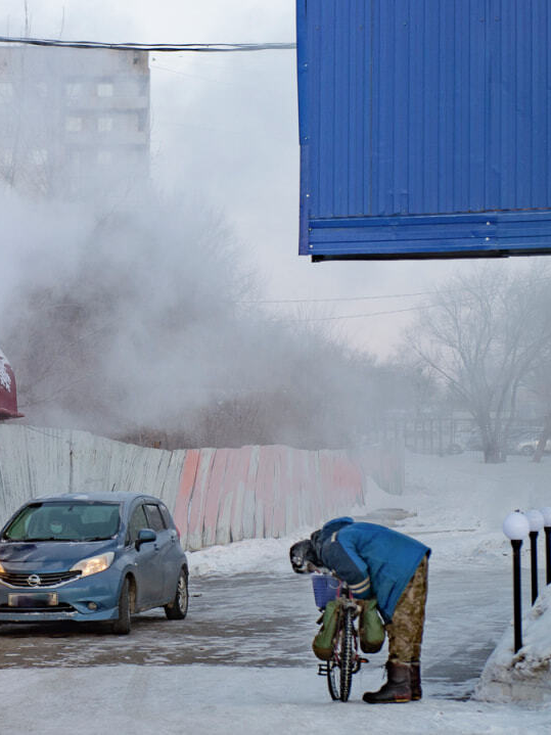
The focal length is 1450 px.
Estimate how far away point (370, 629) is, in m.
9.594
